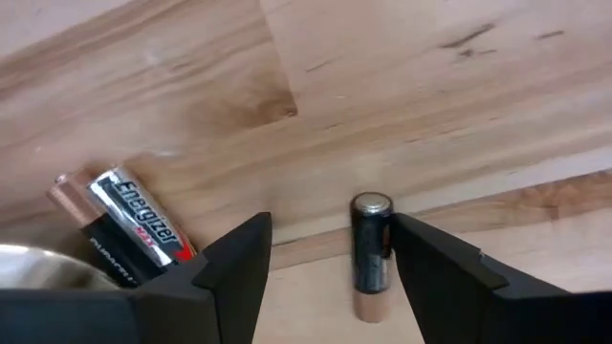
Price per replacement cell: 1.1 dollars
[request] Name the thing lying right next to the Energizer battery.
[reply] another battery
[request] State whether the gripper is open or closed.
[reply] The gripper is open, with its two fingers apart.
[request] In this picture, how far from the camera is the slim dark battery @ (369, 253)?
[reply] 11.4cm
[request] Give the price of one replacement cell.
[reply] 1.1 dollars
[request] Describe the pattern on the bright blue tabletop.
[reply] The tabletop isn't blue; it is light brown wood with darker grain streaks.
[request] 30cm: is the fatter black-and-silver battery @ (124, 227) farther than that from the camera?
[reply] No
